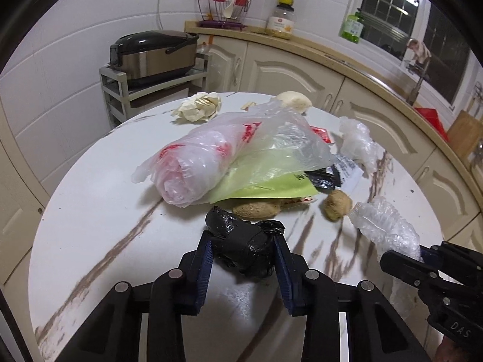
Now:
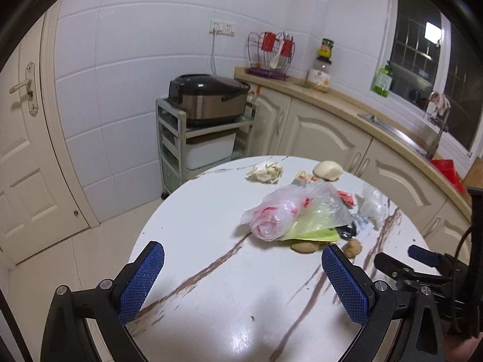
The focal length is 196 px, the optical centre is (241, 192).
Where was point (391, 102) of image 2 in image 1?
[363, 47]
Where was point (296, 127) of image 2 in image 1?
[255, 73]
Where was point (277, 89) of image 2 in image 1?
[231, 35]
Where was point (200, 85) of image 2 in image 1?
[141, 41]
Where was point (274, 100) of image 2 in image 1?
[228, 48]
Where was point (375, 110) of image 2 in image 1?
[345, 56]
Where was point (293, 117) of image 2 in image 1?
[250, 62]
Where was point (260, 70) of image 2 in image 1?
[212, 21]
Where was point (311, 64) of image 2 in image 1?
[271, 12]
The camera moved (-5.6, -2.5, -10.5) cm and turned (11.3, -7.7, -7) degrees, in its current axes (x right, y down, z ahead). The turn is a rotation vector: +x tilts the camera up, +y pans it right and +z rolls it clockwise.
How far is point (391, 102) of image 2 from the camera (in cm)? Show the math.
In image 1: (363, 47)
Lens distortion: too large to triangulate
Estimated depth ≈ 88.2 cm
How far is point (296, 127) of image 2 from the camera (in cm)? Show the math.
In image 1: (255, 73)
Lens distortion: too large to triangulate
Estimated depth ≈ 91.7 cm
